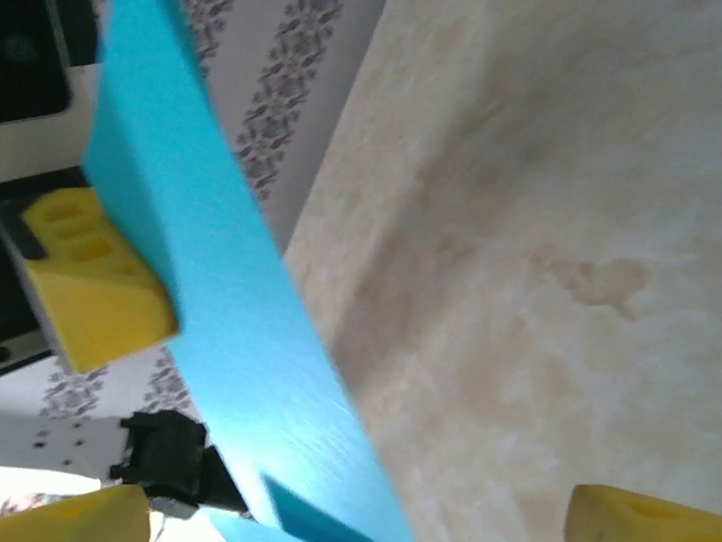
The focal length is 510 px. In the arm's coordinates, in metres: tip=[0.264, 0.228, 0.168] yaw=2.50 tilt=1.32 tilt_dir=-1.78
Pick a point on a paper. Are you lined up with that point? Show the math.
Paper: pixel (240, 339)
Going straight down, the gripper lands at: (359, 511)
Offset right in the picture ≈ -0.005 m
Offset up in the picture ≈ 0.032 m
Picture right, in the arm's axes = (cos(yaw), sin(yaw)) = (cos(2.50), sin(2.50)) = (-0.801, 0.598)
Picture up, in the arm's axes = (-sin(yaw), cos(yaw)) = (-0.598, -0.801)
Move = offset right · picture right + offset up · picture up = -0.005 · (-0.801, 0.598) + 0.032 · (-0.598, -0.801) = (-0.015, -0.029) m
Target = tip + move = (0.264, 0.228) + (-0.015, -0.029) = (0.249, 0.199) m
Distance to move = √((-0.015)² + (-0.029)²) = 0.033 m
Lined up (within 0.02 m)? 0.033 ≥ 0.02, so no
